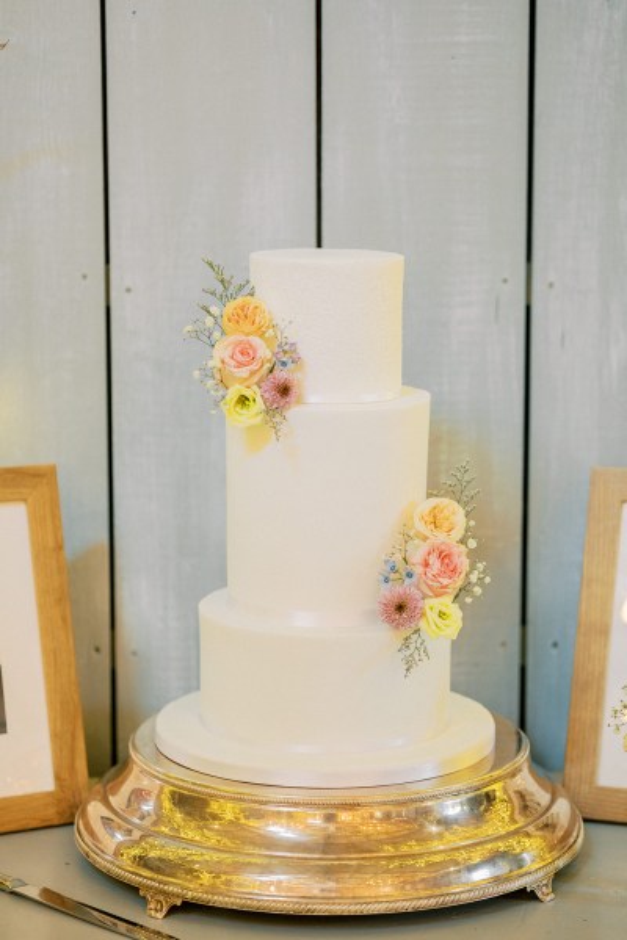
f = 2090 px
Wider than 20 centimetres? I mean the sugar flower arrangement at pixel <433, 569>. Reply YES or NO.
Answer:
NO
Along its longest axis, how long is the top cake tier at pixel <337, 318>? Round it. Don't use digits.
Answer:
eighteen centimetres
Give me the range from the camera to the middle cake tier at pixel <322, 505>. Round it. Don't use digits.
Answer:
two hundred eight centimetres
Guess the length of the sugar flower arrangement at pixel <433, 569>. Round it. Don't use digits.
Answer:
twenty-two centimetres
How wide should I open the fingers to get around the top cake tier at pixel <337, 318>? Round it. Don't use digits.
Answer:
twelve centimetres
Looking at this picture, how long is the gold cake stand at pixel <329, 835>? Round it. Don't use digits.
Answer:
forty-nine centimetres
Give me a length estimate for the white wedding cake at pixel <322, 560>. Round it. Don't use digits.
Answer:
fifty-three centimetres
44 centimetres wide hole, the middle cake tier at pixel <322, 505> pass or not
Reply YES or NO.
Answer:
YES
